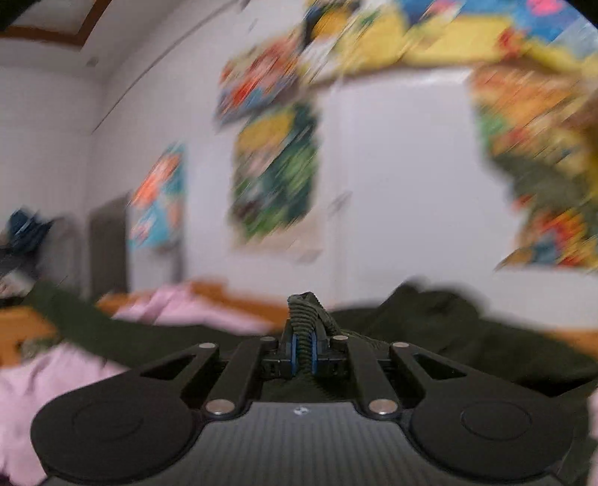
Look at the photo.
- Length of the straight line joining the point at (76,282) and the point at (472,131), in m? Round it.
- 2.19 m
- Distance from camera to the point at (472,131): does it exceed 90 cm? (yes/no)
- No
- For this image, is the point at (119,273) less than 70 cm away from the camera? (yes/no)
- No
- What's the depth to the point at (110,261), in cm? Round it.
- 122 cm
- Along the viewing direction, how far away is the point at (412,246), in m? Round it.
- 0.46 m
